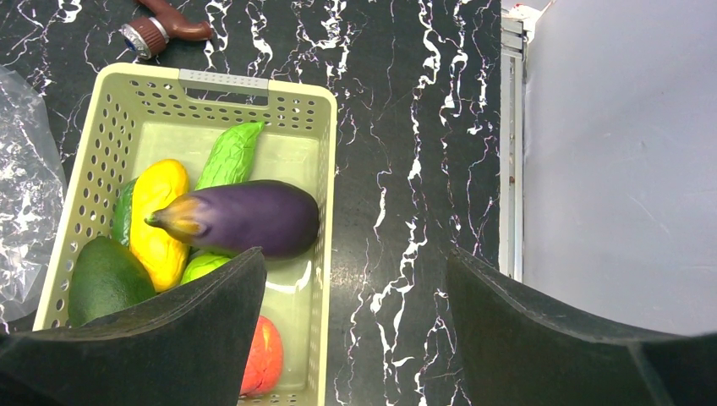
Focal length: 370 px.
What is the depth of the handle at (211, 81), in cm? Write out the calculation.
True span: about 7.9 cm
Endpoints: (178, 78), (267, 87)
Apparent span = sqrt((267 - 178)^2 + (87 - 78)^2) = 89 px
Distance from the camera = focal length * true span / apparent span = 370 * 7.9 / 89 = 32.8 cm
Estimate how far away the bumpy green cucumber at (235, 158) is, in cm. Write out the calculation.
True span: about 4.0 cm
Endpoints: (212, 148), (251, 165)
Apparent span = sqrt((251 - 212)^2 + (165 - 148)^2) = 43 px
Distance from the camera = focal length * true span / apparent span = 370 * 4.0 / 43 = 34.4 cm
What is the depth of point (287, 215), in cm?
31.9
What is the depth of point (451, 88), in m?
0.48
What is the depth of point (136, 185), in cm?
32.4
